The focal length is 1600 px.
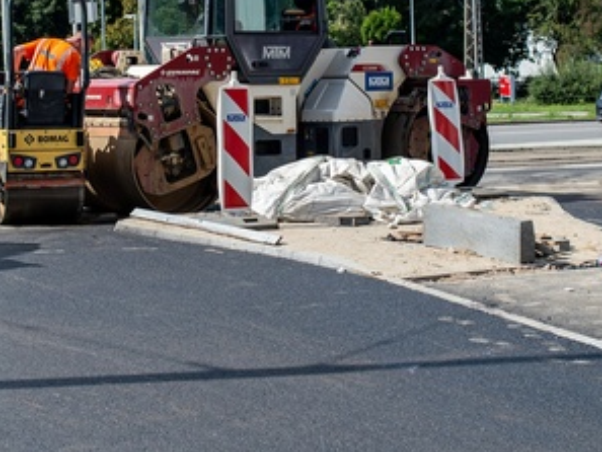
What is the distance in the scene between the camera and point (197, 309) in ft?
34.6

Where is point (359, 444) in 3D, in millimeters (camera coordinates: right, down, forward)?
(251, 946, 7032)

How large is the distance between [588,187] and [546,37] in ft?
171

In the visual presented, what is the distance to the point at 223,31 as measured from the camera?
16.9 meters

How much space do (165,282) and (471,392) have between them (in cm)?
403

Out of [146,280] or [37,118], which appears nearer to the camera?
[146,280]

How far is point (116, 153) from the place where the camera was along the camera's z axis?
52.7 feet

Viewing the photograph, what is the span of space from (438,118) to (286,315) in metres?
7.29

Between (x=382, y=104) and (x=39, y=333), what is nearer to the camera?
(x=39, y=333)

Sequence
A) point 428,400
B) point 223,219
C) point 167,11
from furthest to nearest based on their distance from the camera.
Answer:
point 167,11
point 223,219
point 428,400

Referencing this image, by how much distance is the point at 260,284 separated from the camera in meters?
11.6

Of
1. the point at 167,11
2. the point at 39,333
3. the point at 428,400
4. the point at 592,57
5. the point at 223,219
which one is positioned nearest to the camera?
the point at 428,400

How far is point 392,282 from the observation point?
11601 millimetres

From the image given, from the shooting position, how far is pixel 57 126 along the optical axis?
1561 centimetres

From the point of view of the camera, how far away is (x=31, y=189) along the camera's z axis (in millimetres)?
15579

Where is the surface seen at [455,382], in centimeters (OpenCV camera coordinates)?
(79, 80, 834)

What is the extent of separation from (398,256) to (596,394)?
458 cm

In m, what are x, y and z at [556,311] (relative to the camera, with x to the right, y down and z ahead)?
(1.65, 0.55, 10.54)

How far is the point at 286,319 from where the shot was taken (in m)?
10.2

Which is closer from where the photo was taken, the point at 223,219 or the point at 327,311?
the point at 327,311

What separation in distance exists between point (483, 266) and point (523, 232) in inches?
16.8

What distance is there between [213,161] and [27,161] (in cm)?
203

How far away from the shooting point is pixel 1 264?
41.9 ft
